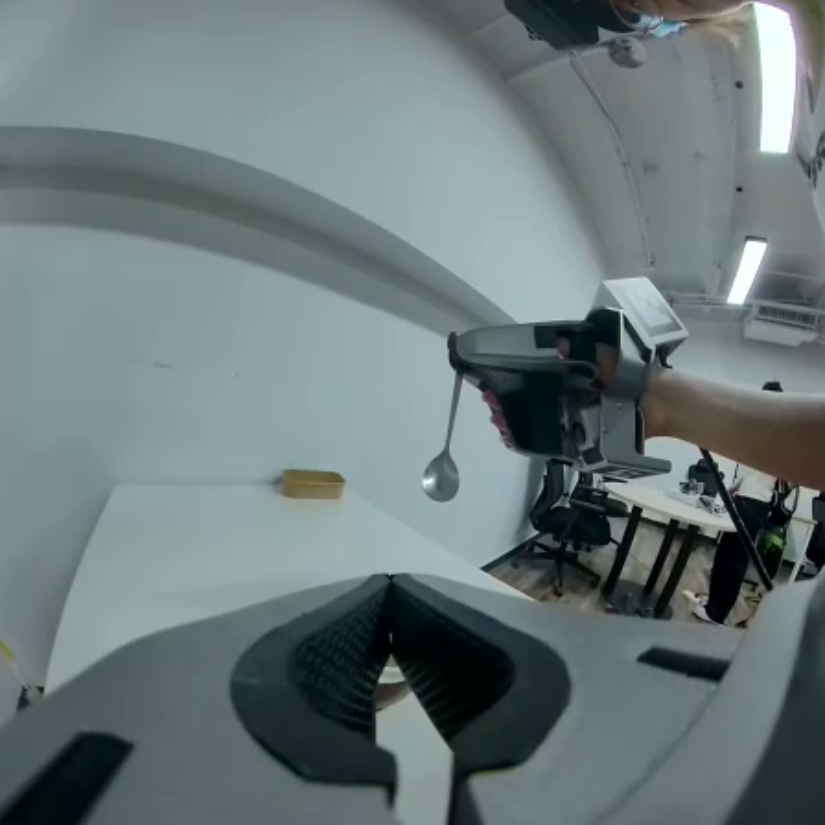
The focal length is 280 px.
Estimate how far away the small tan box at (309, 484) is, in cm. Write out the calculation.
True span ≈ 15.8 cm
Endpoints: (282, 484), (343, 484)
Span in pixels = 343 − 282 = 61 px
Distance from the camera = focal length × true span / span in pixels = 280 × 15.8 / 61 = 72.5 cm
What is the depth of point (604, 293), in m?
0.174
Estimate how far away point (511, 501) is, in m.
1.817
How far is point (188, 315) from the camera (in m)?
0.567
